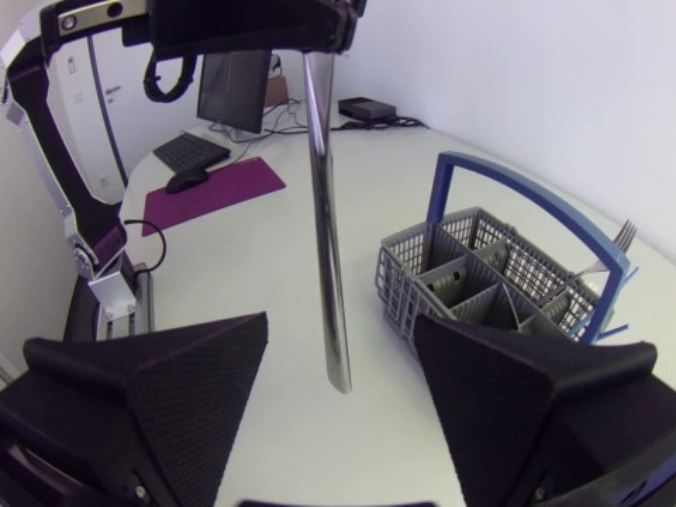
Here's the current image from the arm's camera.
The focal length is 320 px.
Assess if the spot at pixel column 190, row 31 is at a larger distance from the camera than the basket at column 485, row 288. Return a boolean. False
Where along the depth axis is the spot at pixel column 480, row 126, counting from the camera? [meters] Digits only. 0.806
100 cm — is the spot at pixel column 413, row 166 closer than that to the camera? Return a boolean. True
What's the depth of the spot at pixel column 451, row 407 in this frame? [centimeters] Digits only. 8.0
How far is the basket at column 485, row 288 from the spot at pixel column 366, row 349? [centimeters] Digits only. 15.5
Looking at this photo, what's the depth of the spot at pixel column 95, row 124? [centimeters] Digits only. 193.9
